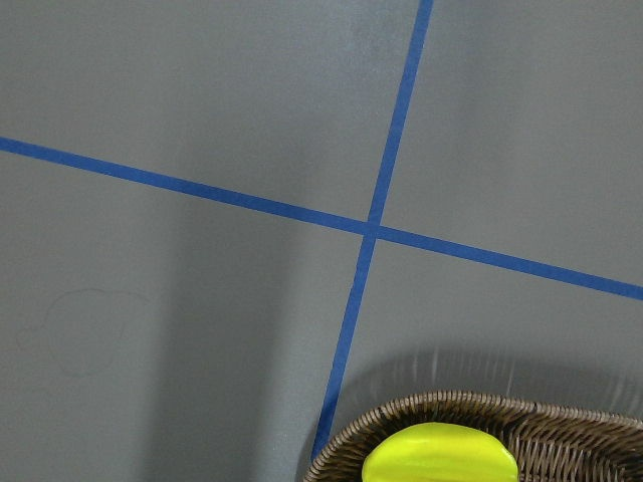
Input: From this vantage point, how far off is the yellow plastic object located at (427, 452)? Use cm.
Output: It's about 29.9 cm away.
